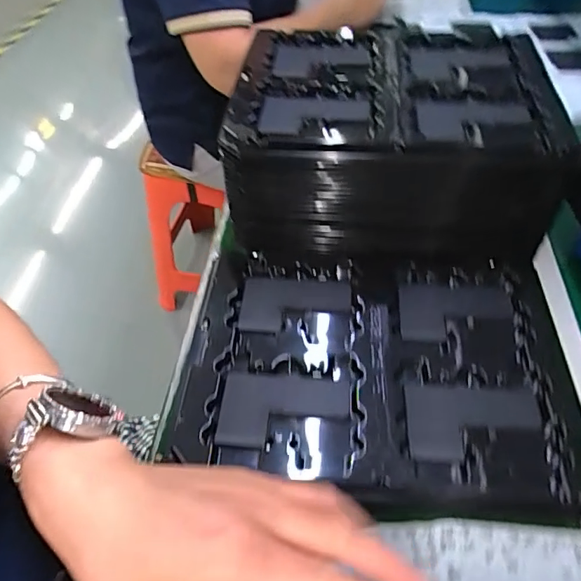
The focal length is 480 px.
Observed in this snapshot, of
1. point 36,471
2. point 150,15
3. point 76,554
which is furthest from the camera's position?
point 150,15

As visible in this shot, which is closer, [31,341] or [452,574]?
[452,574]

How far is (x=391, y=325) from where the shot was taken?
0.406 meters

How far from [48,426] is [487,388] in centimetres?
29.7

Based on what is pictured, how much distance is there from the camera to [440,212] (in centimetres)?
43.0

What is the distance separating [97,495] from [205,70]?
2.029 ft

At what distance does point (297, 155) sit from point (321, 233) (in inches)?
3.58

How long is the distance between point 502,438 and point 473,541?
0.234ft

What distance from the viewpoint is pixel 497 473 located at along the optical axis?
0.328 m

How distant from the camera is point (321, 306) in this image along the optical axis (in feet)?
1.394

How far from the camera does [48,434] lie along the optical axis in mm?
250

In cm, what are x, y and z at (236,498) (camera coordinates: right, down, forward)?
(-2.5, 9.6, 22.4)

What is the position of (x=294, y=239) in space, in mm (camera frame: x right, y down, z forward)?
(4, -51, 481)

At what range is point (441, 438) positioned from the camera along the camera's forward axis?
343mm

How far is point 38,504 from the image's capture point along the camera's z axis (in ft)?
0.765

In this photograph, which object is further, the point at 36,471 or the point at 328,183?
the point at 328,183

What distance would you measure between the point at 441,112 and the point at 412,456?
0.293 metres

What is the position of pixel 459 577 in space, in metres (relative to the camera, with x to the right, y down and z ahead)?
(0.106, 0.179, 0.302)

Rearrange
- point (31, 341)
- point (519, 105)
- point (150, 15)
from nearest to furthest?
point (31, 341)
point (519, 105)
point (150, 15)

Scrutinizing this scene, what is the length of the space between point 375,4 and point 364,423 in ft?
2.590

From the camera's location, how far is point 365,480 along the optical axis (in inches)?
12.48

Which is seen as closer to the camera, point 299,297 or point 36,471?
point 36,471

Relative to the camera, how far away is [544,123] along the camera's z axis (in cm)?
40.5
